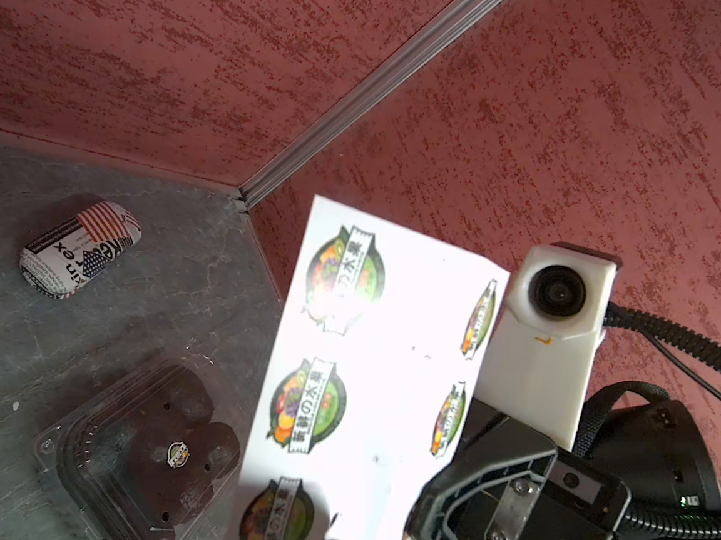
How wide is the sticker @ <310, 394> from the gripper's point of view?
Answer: 2 cm
